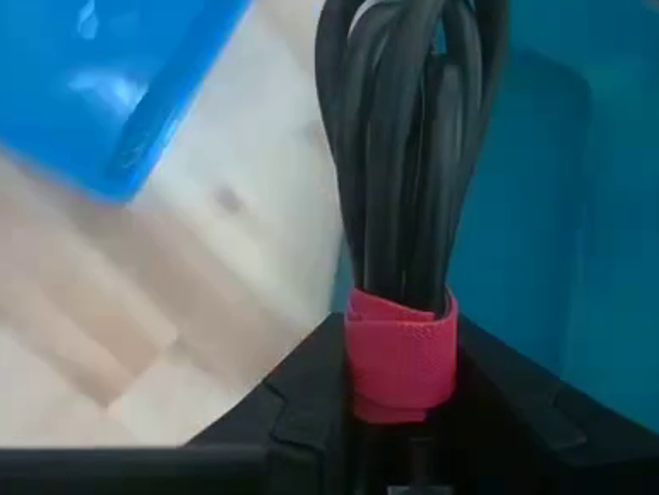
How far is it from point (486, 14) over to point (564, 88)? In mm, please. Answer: They're about 301mm apart.
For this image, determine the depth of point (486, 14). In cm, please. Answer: Its depth is about 8.8cm.
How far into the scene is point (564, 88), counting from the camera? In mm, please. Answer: The camera is 353mm from point (564, 88).
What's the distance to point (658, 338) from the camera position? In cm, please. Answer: I'd estimate 29.9cm.
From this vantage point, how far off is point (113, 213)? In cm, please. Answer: Its depth is about 23.9cm.
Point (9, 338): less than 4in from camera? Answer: no
